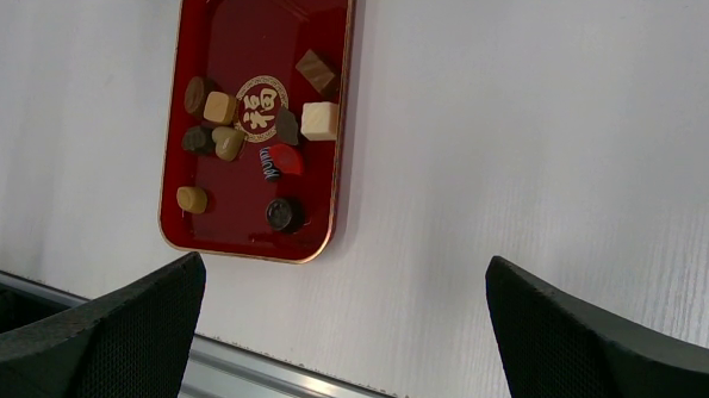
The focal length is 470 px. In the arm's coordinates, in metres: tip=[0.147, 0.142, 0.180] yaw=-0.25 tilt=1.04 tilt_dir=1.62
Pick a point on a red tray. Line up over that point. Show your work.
Red tray: at (253, 16)
Spot straight below the gripper: (465, 264)
Offset right in the picture: about -0.174 m
Offset up in the picture: about 0.206 m
Picture right, in the arm's axes = (cos(yaw), sin(yaw)) = (cos(-0.25), sin(-0.25)) = (0.969, -0.247)
Picture up, in the arm's axes = (-sin(yaw), cos(yaw)) = (0.247, 0.969)
Move = offset right * picture right + offset up * picture up = -0.174 * (0.969, -0.247) + 0.206 * (0.247, 0.969) = (-0.118, 0.243) m
New position = tip + move = (0.147, 0.142) + (-0.118, 0.243) = (0.029, 0.385) m
Length of the move = sqrt((-0.118)^2 + 0.243^2) = 0.270 m
Already lined up (within 0.02 m)? 0.270 >= 0.02, so no
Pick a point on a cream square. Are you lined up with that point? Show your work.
Cream square: at (319, 120)
Spot straight below the gripper: (465, 264)
Offset right in the picture: about -0.099 m
Offset up in the picture: about 0.103 m
Picture right, in the arm's axes = (cos(yaw), sin(yaw)) = (cos(-0.25), sin(-0.25)) = (0.969, -0.247)
Picture up, in the arm's axes = (-sin(yaw), cos(yaw)) = (0.247, 0.969)
Move = offset right * picture right + offset up * picture up = -0.099 * (0.969, -0.247) + 0.103 * (0.247, 0.969) = (-0.070, 0.124) m
New position = tip + move = (0.147, 0.142) + (-0.070, 0.124) = (0.077, 0.266) m
Length of the move = sqrt((-0.070)^2 + 0.124^2) = 0.142 m
Lined up (within 0.02 m)? 0.142 >= 0.02, so no
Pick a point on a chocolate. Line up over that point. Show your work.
Chocolate: at (317, 70)
Spot straight below the gripper: (465, 264)
Offset right in the picture: about -0.102 m
Offset up in the picture: about 0.140 m
Picture right, in the arm's axes = (cos(yaw), sin(yaw)) = (cos(-0.25), sin(-0.25)) = (0.969, -0.247)
Picture up, in the arm's axes = (-sin(yaw), cos(yaw)) = (0.247, 0.969)
Move = offset right * picture right + offset up * picture up = -0.102 * (0.969, -0.247) + 0.140 * (0.247, 0.969) = (-0.064, 0.161) m
New position = tip + move = (0.147, 0.142) + (-0.064, 0.161) = (0.083, 0.303) m
Length of the move = sqrt((-0.064)^2 + 0.161^2) = 0.173 m
Already lined up (within 0.02 m)? 0.173 >= 0.02, so no
